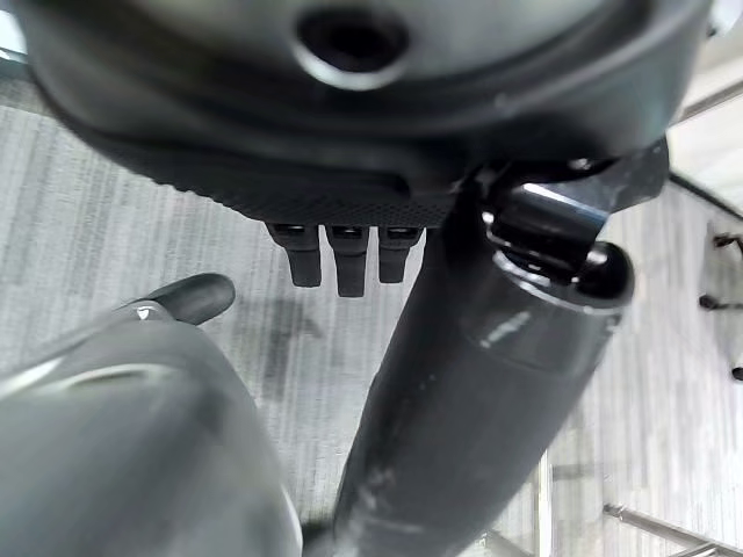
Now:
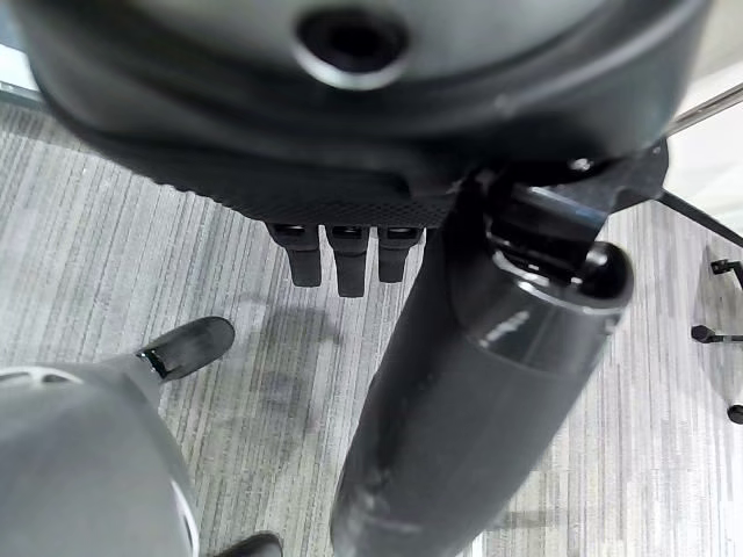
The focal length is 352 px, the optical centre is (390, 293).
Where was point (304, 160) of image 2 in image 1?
on the gripper
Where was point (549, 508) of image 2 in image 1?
[585, 462]
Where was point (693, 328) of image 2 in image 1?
[700, 298]
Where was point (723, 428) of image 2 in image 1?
[728, 388]
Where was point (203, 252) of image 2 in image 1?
hidden
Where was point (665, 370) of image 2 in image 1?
[677, 337]
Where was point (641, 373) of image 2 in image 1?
[657, 339]
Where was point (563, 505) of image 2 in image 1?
[597, 459]
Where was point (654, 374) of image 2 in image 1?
[668, 340]
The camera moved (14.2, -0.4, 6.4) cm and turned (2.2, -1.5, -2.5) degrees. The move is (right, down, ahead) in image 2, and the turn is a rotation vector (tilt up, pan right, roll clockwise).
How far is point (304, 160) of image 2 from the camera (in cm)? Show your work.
In image 1: it moves with the camera, so can't triangulate
Depth ≈ 6.0 cm
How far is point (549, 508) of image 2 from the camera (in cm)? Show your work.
In image 1: (585, 462)
Lens distortion: small
With the camera's turn undone = (585, 462) rotated by (-2.2, 1.5, 2.5) degrees = (593, 491)
Shift in x = 593 - 549 = 44 px
Pixels from centre = 593 - 390 = 203 px
Depth = (focal length · move right - pixels from centre · move ahead) / shift = (352 · 14.2 - 203 · 6.4) / 44 = (4998.4 - 1299.2) / 44 = 3699.2 / 44 = 84.1 cm
